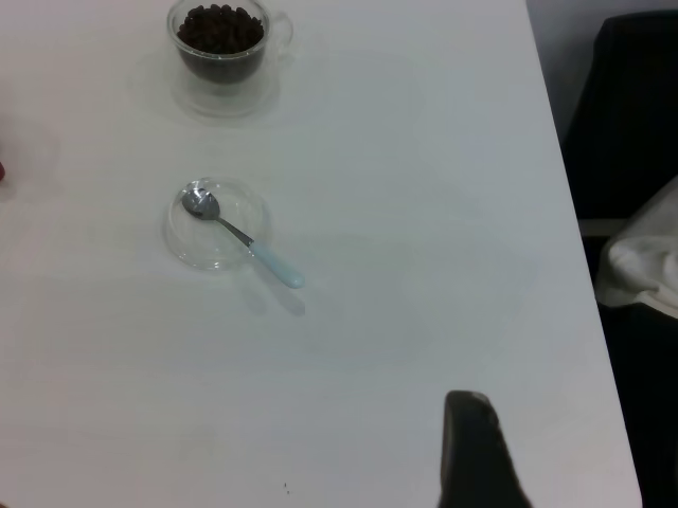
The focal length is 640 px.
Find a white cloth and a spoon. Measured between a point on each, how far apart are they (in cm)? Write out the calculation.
White cloth: pixel (639, 261), depth: about 73.5 cm
Spoon: pixel (198, 201), depth: about 53.6 cm
Offset in the image plane: about 46.0 cm
Depth offset = 73.5 - 53.6 = 19.9 cm
Straight-line distance = sqrt(offset in the image plane^2 + depth offset^2) = sqrt(46.0^2 + 19.9^2) = 50.1 cm
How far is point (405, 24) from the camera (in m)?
0.682
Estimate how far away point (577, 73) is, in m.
0.942
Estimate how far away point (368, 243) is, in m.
0.541
